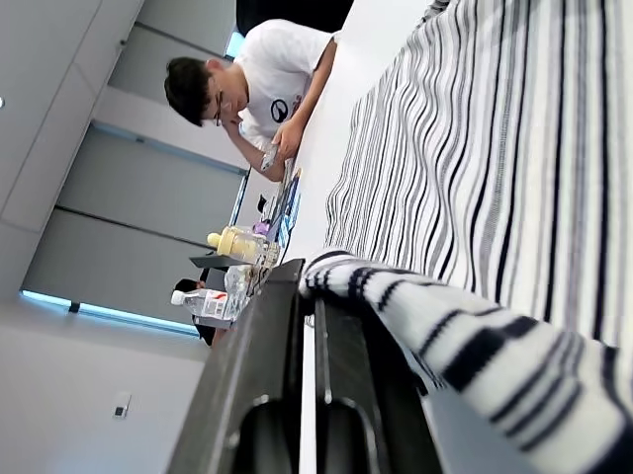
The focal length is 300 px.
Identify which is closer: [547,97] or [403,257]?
[547,97]

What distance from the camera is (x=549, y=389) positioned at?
65mm

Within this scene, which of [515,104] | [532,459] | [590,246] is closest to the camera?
[532,459]

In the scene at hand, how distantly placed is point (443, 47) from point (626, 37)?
154 millimetres

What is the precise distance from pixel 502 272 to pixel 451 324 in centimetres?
7.6

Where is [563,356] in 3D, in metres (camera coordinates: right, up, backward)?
(0.058, -0.025, -0.071)

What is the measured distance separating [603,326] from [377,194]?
213 mm

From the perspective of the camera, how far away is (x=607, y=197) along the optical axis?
3.99 inches

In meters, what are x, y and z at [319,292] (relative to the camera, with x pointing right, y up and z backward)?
(0.000, -0.010, -0.074)

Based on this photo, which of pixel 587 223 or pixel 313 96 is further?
pixel 313 96

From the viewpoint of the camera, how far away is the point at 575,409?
0.208ft

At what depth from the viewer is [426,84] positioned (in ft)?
0.835

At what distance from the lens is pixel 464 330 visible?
0.229ft

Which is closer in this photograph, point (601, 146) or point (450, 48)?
point (601, 146)

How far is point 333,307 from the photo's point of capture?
2.79 inches

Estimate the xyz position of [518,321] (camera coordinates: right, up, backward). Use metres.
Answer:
(0.050, -0.018, -0.076)

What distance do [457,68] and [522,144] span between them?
0.351 feet

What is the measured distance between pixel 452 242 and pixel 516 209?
3.5cm

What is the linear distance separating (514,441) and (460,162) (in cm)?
16.0

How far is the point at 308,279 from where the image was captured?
3.02 inches

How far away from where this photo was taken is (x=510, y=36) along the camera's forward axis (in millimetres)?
170

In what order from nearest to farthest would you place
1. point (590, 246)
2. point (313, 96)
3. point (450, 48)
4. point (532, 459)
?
point (532, 459) < point (590, 246) < point (450, 48) < point (313, 96)

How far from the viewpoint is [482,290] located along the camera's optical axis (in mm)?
135
